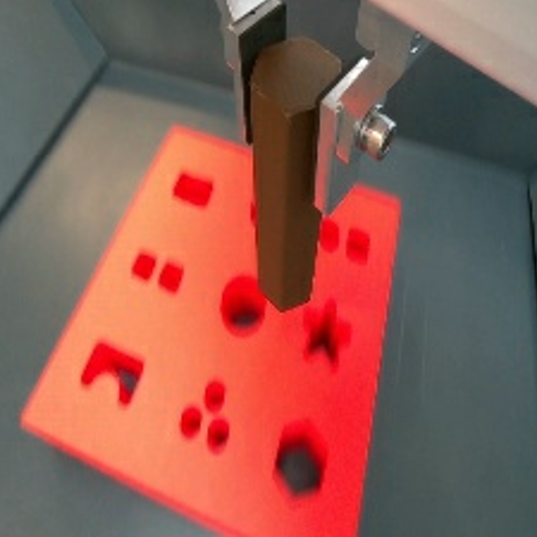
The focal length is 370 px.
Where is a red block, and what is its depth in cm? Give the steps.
Location: (173, 375)
Opposite edges: (86, 292), (376, 387)
Size in the image = sqrt((376 - 86)**2 + (387 - 292)**2) = 305 px
Actual size ~ 23.0 cm
Depth = focal length * actual size / size in the image = 370 * 23.0 / 305 = 27.9 cm
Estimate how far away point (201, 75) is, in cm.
47.8
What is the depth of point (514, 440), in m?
0.299
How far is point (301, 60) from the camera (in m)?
0.130
